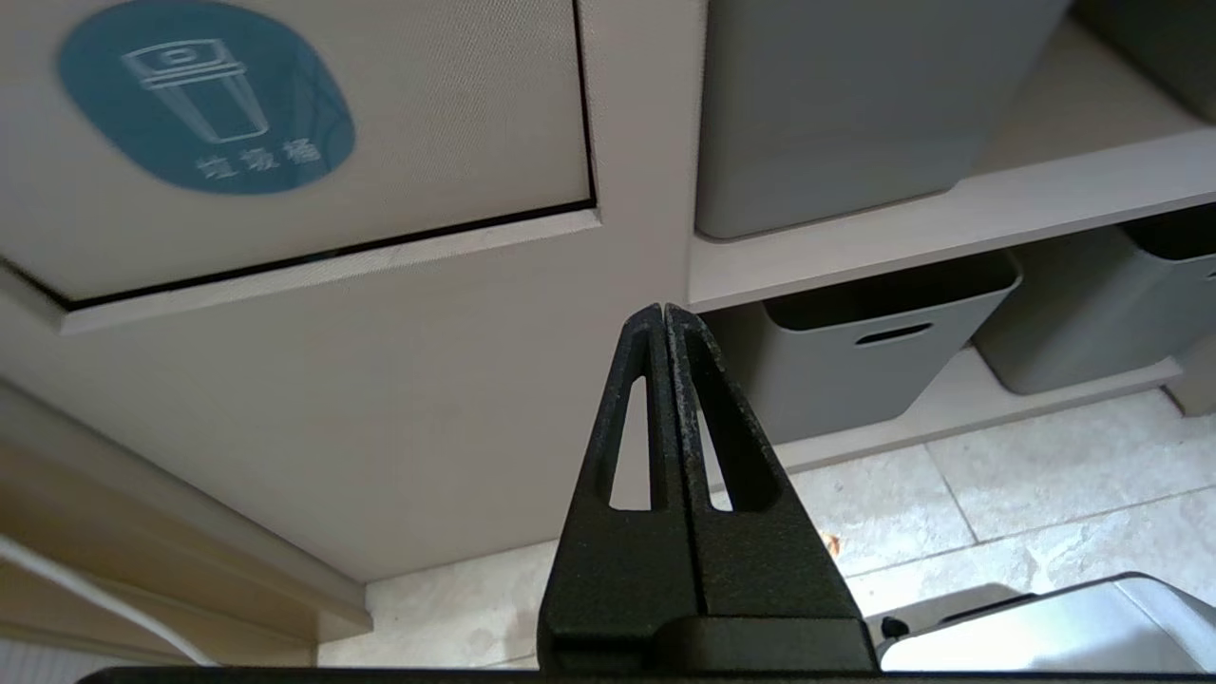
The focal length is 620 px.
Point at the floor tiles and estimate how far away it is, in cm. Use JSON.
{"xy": [997, 514], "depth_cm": 77.5}
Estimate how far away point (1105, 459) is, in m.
0.802
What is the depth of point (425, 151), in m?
0.296
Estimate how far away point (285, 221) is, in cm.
31.4
